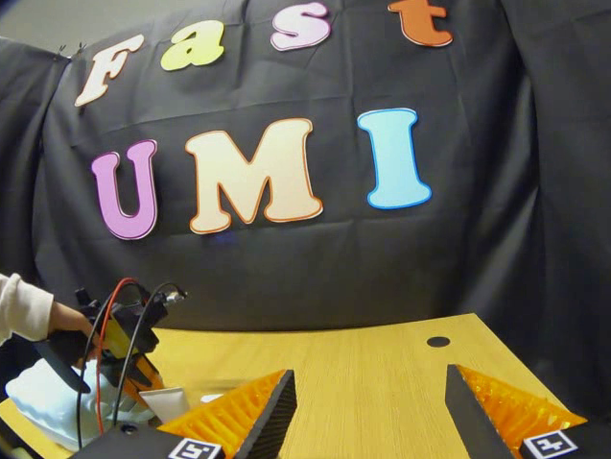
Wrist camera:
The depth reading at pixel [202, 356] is 29.4 in.
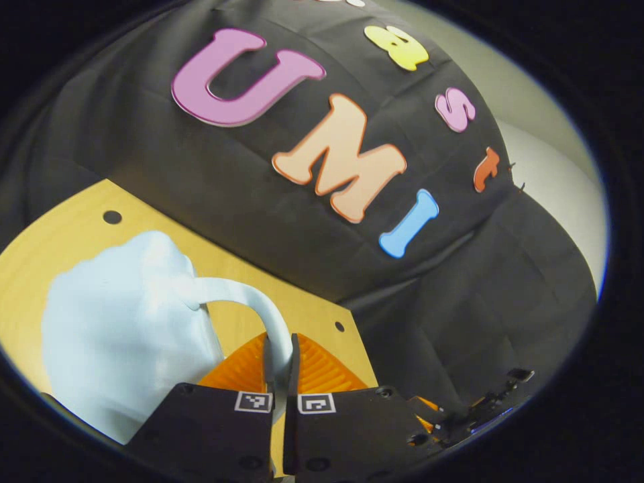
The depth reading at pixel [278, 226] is 22.7 in.
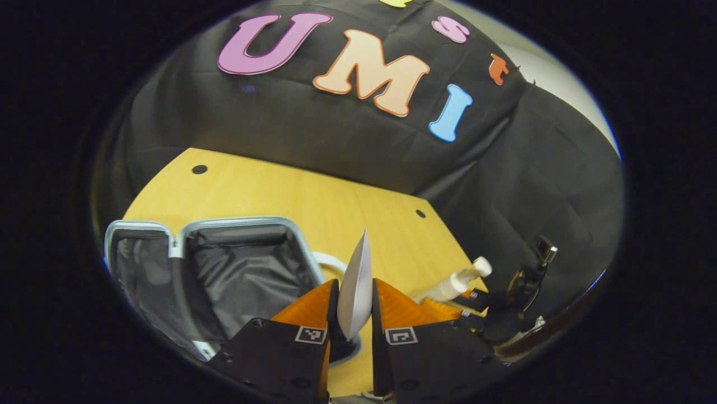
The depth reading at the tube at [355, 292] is 3.7 in.
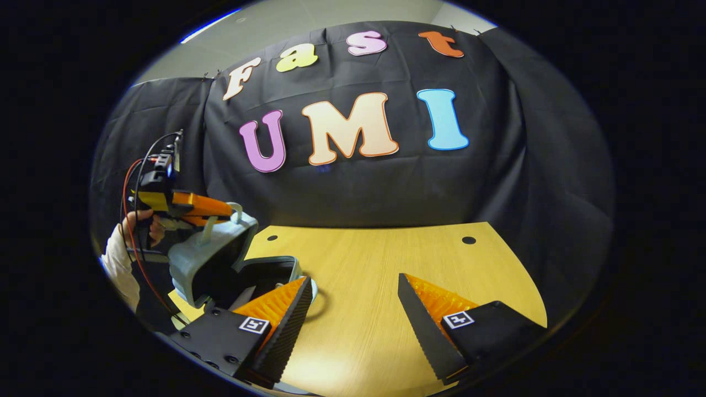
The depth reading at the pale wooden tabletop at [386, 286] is 17.4 in.
